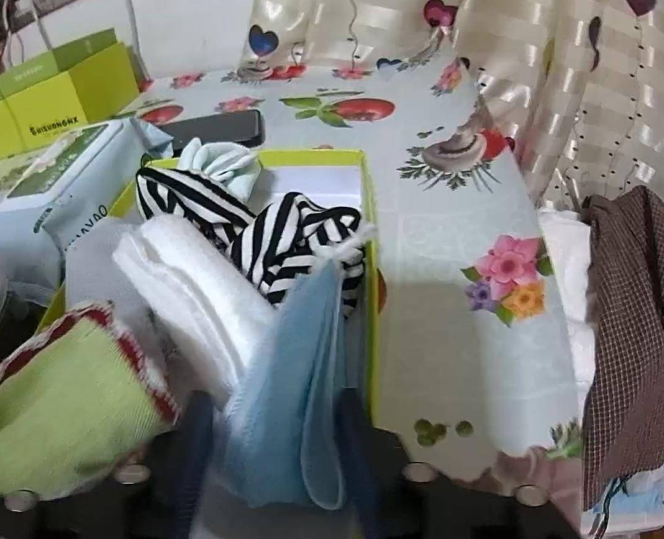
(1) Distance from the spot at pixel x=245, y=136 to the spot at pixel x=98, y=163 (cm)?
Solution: ~14.6 centimetres.
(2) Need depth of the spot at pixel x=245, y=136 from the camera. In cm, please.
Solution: ~32.1 centimetres.
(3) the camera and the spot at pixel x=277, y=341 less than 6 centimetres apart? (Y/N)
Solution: N.
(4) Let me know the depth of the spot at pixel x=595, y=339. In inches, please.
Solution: ~13.3 inches.
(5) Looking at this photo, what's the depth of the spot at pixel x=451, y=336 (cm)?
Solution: ~17.7 centimetres.
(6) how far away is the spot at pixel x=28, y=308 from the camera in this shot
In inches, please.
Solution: ~6.3 inches.
